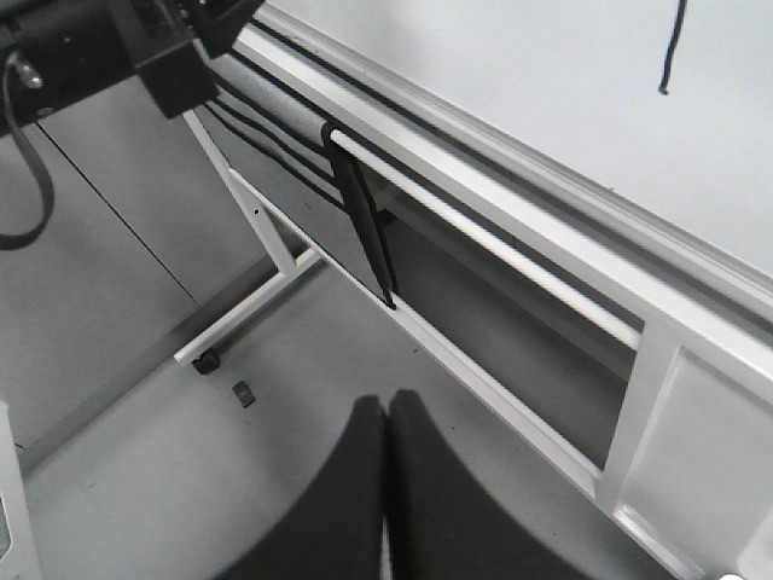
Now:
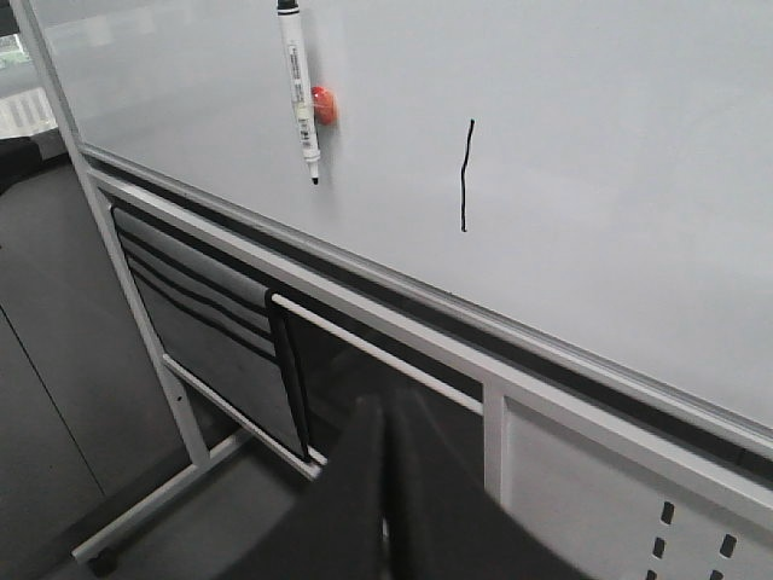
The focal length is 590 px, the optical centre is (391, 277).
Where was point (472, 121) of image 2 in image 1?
out of view
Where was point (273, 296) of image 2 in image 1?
[332, 133]
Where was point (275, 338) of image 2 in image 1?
[341, 183]
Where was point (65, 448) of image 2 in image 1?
[148, 265]
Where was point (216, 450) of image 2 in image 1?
[302, 258]
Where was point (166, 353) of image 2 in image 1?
[231, 168]
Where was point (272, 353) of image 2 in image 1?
[339, 200]
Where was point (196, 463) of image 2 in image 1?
[283, 271]
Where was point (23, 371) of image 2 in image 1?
[84, 193]
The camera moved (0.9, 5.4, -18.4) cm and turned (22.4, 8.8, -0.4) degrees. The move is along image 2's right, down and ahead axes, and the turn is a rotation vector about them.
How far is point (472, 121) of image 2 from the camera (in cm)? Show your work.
Match in image 1: out of view, so can't triangulate
Depth ≈ 37.1 cm
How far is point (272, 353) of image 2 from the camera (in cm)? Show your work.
Match in image 1: (339, 200)
Lens distortion: small
Corrected for the turn = (339, 200) rotated by (-22.4, -8.8, 0.4) degrees = (242, 436)
Shift in y = 436 − 353 = 83 px
Pixels from centre = 436 − 277 = 159 px
Depth = (focal length × move down − pixels from centre × move ahead) ÷ shift = (590 × 5.4 − 159 × (-18.4)) ÷ 83 = (3186 − (-2925.6)) ÷ 83 = 6111.6 ÷ 83 = 73.6 cm
